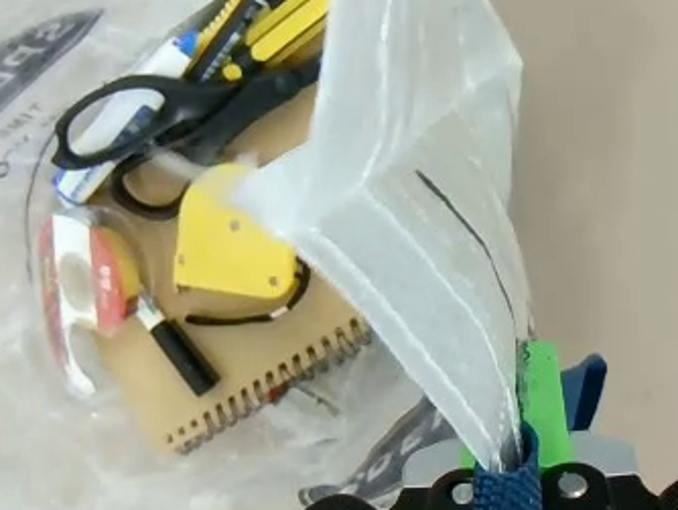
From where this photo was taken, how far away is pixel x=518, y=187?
approx. 35.9 cm
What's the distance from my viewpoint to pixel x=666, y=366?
approx. 36.4 cm
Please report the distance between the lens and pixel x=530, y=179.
approx. 35.7 cm
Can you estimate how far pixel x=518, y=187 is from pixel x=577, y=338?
approx. 8.6 cm
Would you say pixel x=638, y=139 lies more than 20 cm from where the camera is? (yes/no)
yes
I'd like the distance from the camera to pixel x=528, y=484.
approx. 10.1 cm
